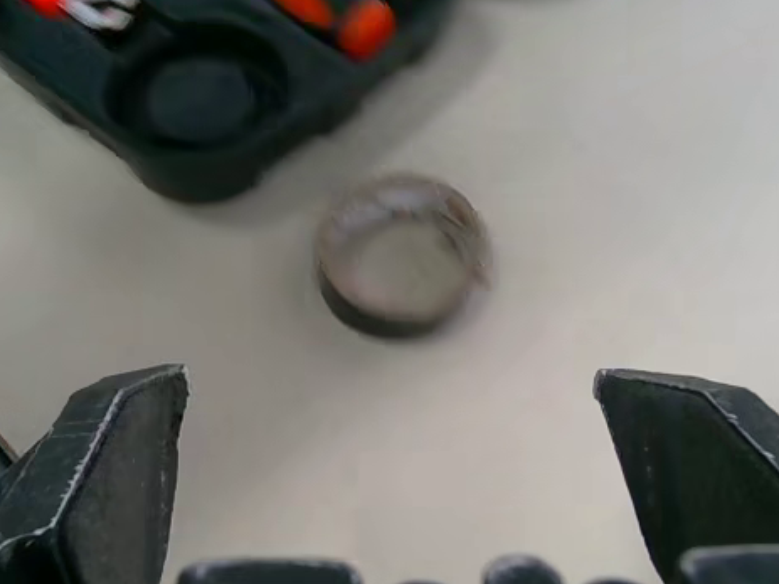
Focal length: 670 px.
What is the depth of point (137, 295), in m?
0.212
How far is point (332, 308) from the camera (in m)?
0.212
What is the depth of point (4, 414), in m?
0.198
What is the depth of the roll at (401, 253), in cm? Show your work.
Real size: about 5.8 cm
Edges: (327, 303), (472, 206)
Size in the image = sqrt((472 - 327)^2 + (303 - 206)^2) = 174 px
Distance = focal length * real size / size in the image = 670 * 5.8 / 174 = 22.3 cm
